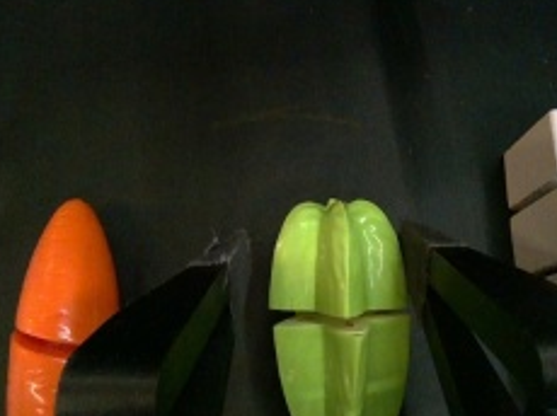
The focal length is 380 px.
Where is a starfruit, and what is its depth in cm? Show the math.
Location: (342, 359)
Opposite edges: (278, 343), (408, 332)
Size in the image = sqrt((408 - 278)^2 + (343 - 332)^2) = 130 px
Physical size ≈ 4.4 cm
Distance from the camera = focal length * physical size / size in the image = 380 * 4.4 / 130 = 12.9 cm
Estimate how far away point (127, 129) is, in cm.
17.0
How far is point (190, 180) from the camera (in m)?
0.167
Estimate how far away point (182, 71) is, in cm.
18.0
